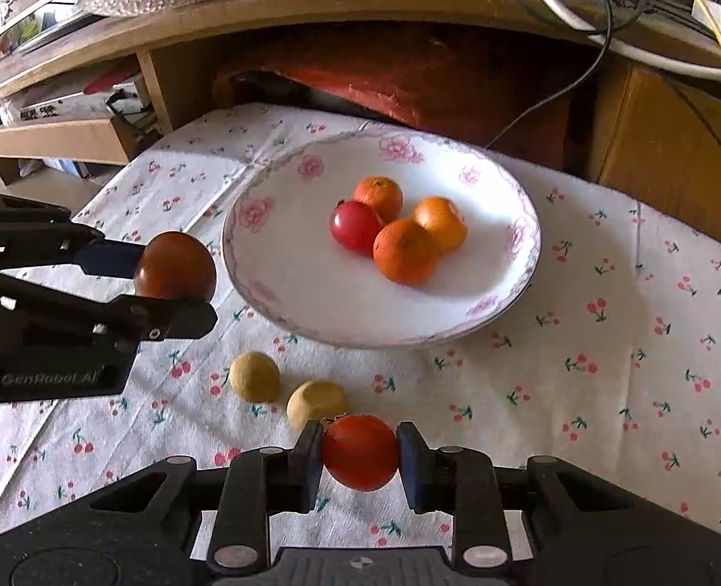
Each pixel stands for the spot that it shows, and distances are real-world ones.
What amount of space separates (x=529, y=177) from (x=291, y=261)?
7.01 inches

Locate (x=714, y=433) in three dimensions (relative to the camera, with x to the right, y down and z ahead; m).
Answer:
(0.194, 0.072, 0.162)

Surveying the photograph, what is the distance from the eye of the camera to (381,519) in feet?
0.543

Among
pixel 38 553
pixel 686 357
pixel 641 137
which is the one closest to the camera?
pixel 38 553

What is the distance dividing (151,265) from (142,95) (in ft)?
0.992

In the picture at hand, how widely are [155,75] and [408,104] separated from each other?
24.4 cm

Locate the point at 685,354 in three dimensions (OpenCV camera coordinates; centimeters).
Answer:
(19.2, 3.2, 19.5)

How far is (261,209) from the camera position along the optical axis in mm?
267

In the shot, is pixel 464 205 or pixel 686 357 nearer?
pixel 686 357

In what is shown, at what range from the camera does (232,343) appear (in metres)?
0.231

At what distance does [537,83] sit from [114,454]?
49.3 centimetres

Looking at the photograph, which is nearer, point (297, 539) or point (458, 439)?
point (297, 539)

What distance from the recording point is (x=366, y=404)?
20.3cm

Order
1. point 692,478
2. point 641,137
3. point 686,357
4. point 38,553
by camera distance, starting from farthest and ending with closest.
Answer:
point 641,137 > point 686,357 > point 692,478 > point 38,553

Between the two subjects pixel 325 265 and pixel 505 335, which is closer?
pixel 505 335

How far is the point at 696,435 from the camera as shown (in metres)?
0.164

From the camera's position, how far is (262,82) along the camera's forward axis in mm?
374

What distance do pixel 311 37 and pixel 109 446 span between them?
0.403 m

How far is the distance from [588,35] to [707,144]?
0.120 m

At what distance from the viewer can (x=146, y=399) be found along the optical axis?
0.683ft

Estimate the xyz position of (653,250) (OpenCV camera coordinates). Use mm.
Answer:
(199, -33, 239)

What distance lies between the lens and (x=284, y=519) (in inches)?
6.63

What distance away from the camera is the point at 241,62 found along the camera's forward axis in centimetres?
38.0
